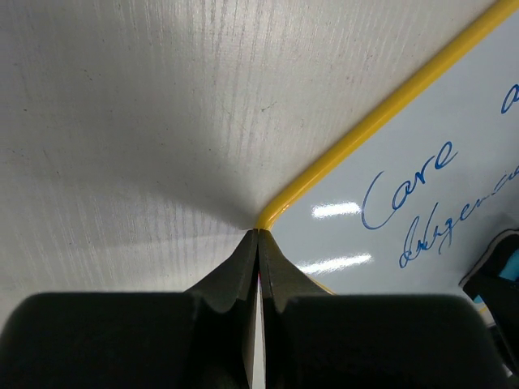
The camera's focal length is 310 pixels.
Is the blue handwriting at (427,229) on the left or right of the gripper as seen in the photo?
Right

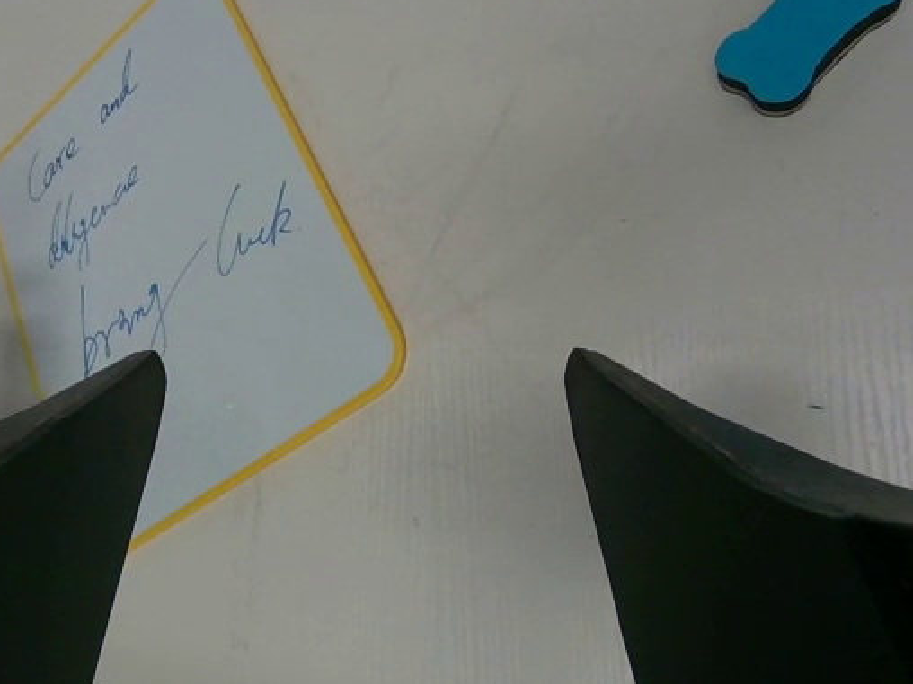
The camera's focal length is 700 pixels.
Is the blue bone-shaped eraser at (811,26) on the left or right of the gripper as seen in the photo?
Right

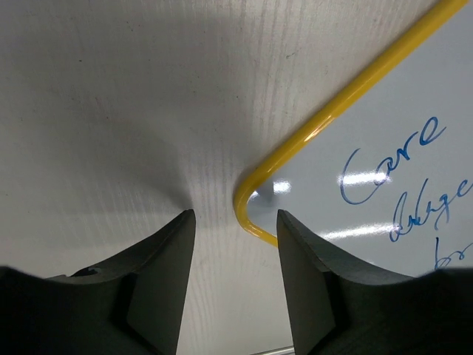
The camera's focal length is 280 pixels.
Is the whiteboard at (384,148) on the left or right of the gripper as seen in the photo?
Right

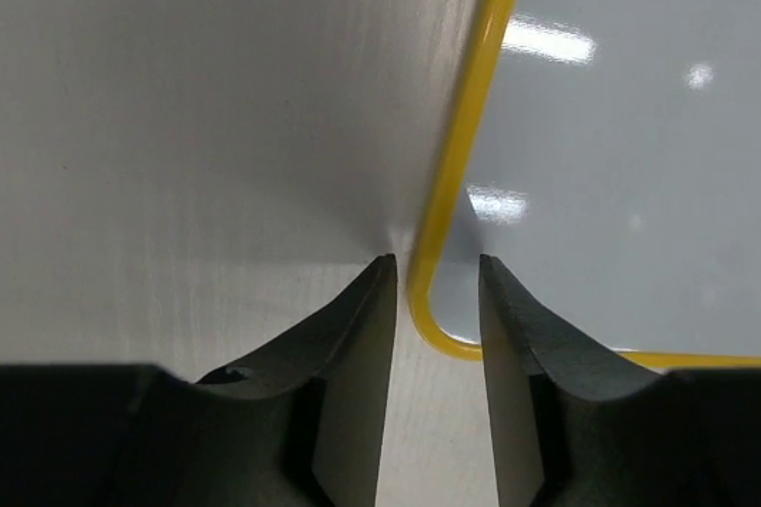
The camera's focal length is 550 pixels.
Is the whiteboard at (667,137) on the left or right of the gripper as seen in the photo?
Right

